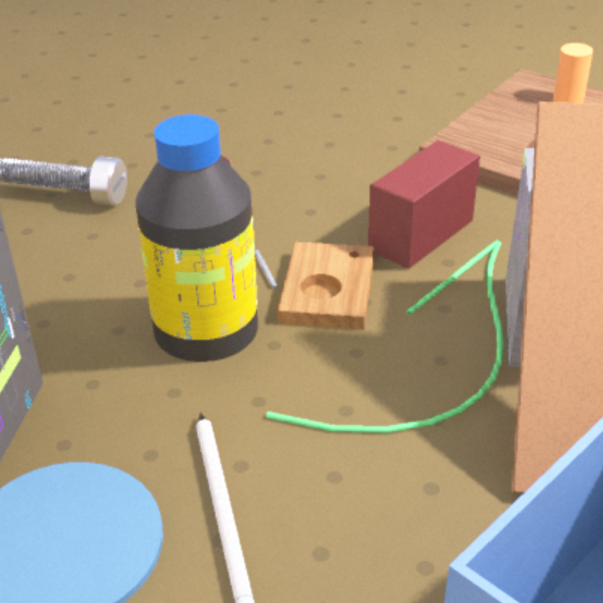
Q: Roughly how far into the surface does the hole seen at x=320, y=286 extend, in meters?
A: 0.007
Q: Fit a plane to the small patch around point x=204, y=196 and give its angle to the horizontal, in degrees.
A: 57
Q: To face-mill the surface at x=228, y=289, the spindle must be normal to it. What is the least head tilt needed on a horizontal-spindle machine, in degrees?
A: 0
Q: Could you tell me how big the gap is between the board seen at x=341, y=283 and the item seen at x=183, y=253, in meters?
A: 0.011
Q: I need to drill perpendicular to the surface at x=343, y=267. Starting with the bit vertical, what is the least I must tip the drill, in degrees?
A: 0
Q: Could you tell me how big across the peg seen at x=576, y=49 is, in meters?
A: 0.020
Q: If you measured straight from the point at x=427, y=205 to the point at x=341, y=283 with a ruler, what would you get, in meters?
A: 0.065
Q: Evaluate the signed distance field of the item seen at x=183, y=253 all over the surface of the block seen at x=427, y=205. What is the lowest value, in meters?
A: 0.085
